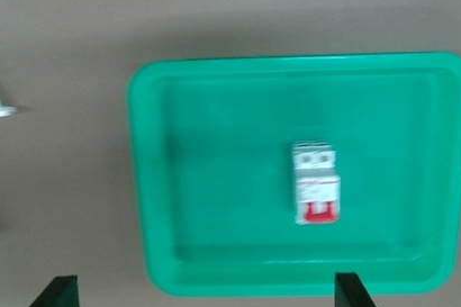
[request] aligned with the green tray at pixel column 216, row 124 within 5 cm? Yes or no?
[reply] Yes
[request] Estimate the distance from the camera to the green tray. Measure in centimeters.
[reply] 45.7 cm from the camera.
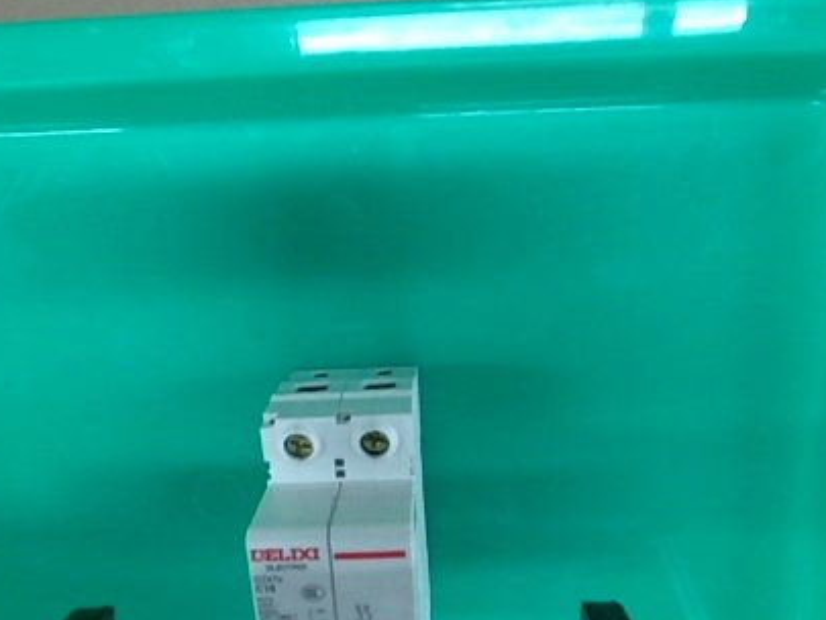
[request] Estimate the distance from the camera to the breaker. Measure in centimeters.
[reply] 16.8 cm from the camera.
